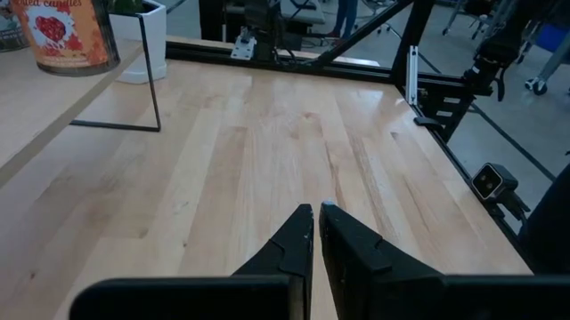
To get my fingers lined up with the orange-filled jar near (66, 25), which way and how far do I move sideways?
A: 0.211 m to the right
B: 0.211 m to the left
Answer: B: 0.211 m to the left
In the gripper's camera frame: up or down to point at the orange-filled jar near (66, 25)?
A: up
B: down
Answer: A: up
How far does the hand need to go straight ahead to be even with the orange-filled jar near (66, 25)?
A: 0.188 m
B: 0.351 m
C: 0.656 m
D: 1.226 m
Answer: A: 0.188 m
